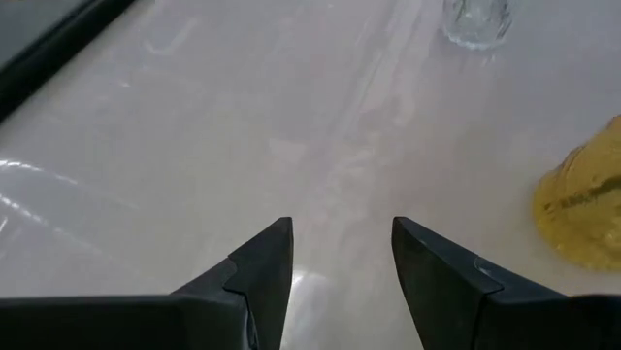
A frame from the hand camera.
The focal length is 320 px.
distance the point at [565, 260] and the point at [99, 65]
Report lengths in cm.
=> Around 36.6 centimeters.
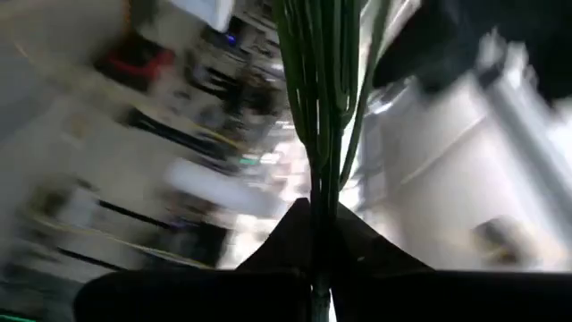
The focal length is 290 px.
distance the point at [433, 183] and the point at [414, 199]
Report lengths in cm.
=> Around 18.2 centimeters.
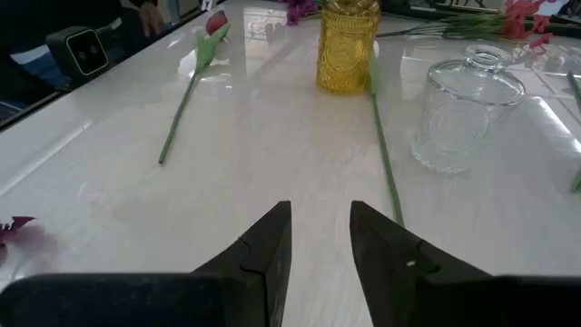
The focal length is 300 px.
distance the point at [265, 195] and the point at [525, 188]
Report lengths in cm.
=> Around 22.3 centimeters.
